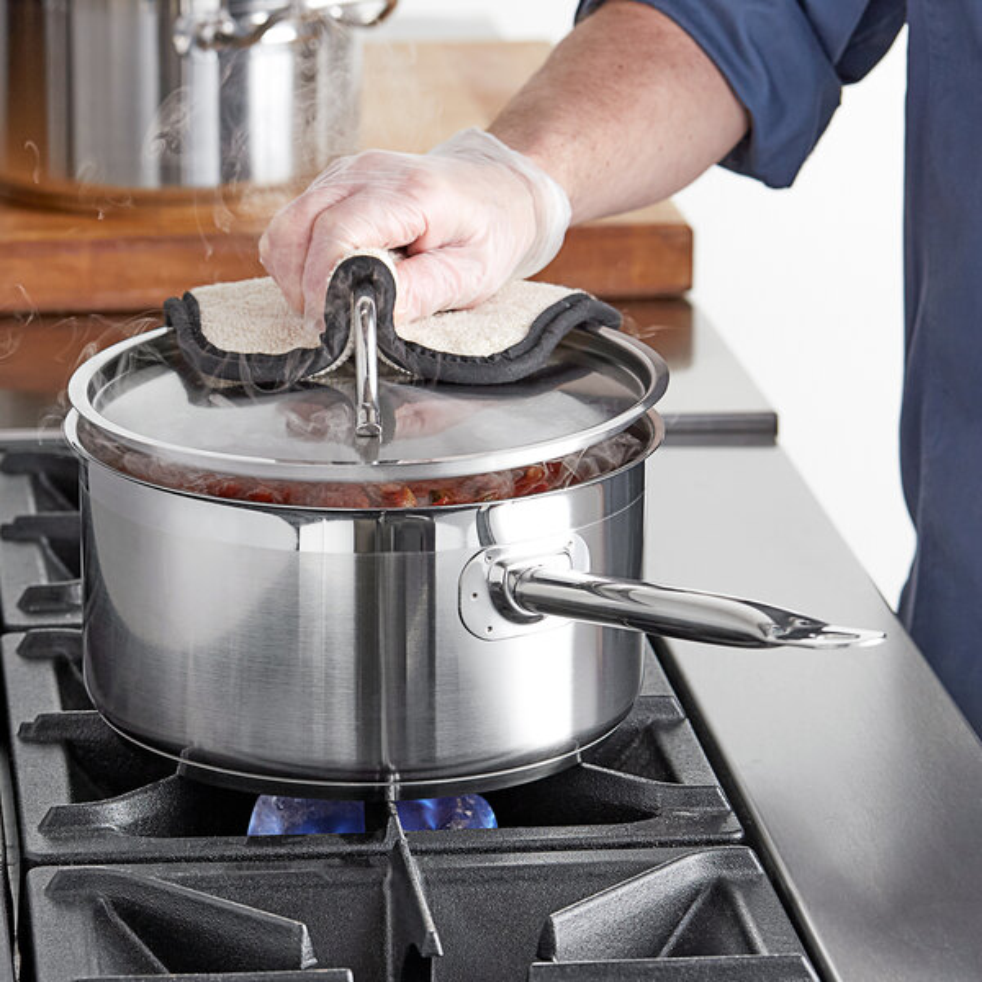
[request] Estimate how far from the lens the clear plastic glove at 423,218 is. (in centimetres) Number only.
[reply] 118.3
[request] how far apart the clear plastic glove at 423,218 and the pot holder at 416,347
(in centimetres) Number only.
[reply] 10.5
